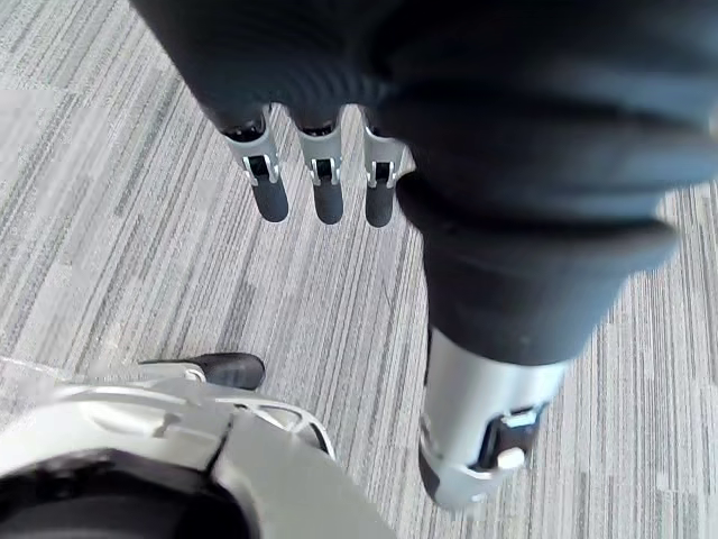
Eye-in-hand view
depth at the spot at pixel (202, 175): 61.0 cm
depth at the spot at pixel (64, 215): 54.5 cm
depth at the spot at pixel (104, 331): 51.8 cm
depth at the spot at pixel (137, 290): 54.3 cm
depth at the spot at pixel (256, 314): 57.7 cm
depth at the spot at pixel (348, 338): 60.6 cm
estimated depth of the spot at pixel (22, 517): 10.8 cm
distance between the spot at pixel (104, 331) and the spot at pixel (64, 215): 20.4 cm
